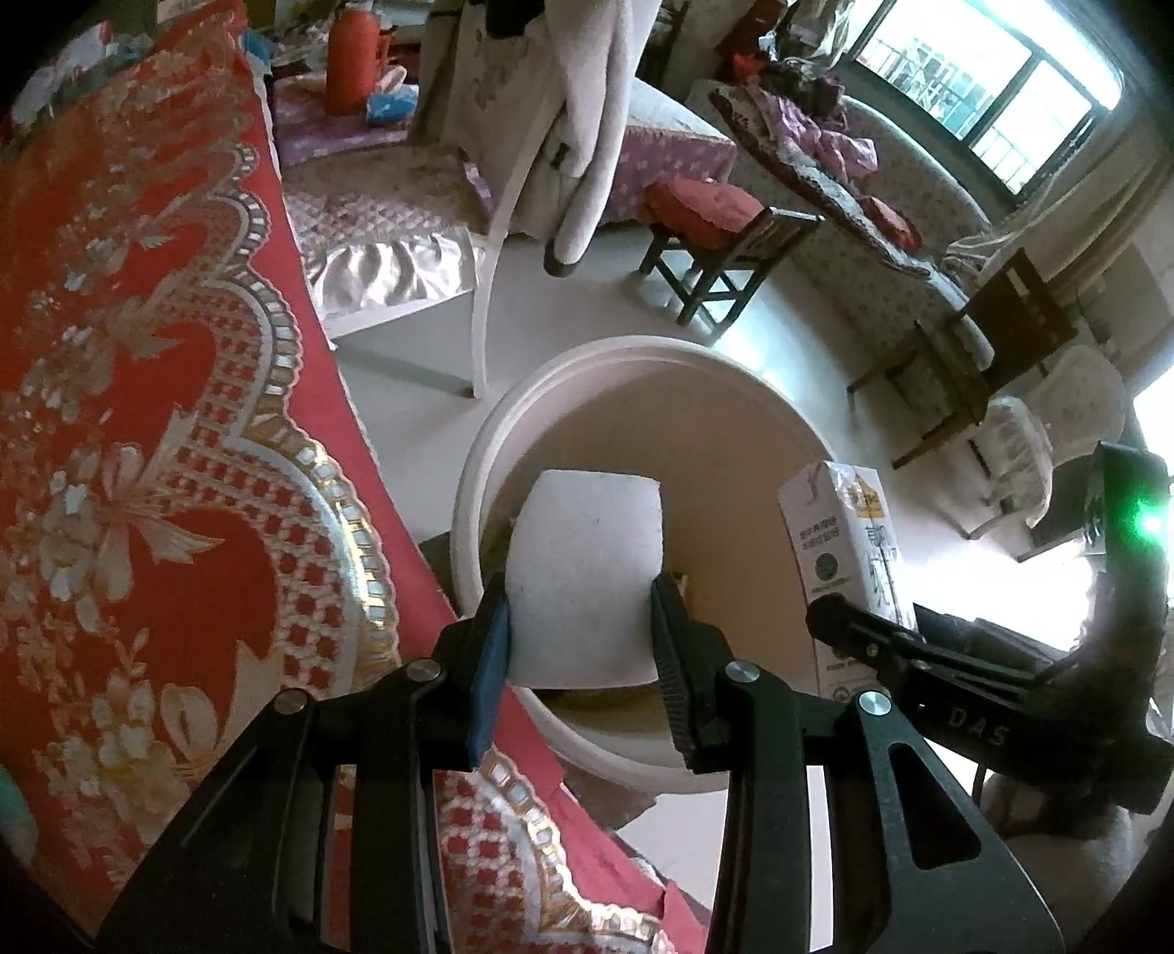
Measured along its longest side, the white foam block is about 6 centimetres.
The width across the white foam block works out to 4 centimetres.
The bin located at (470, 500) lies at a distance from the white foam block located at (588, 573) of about 10 centimetres.
